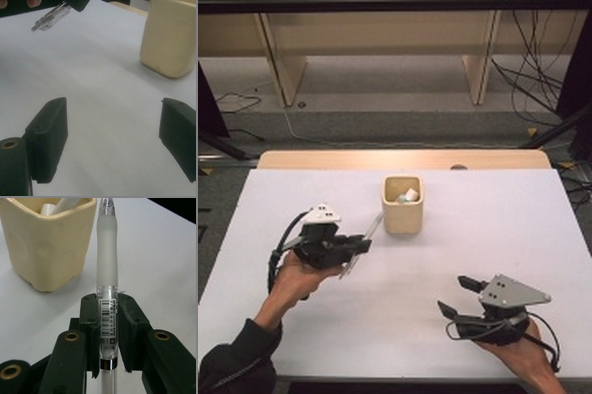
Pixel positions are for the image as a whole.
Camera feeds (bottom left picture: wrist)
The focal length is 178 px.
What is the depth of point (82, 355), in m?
0.061
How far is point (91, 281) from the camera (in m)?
0.271
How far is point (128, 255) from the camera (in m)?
0.326
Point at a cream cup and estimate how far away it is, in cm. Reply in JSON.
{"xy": [46, 243], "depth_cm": 16.9}
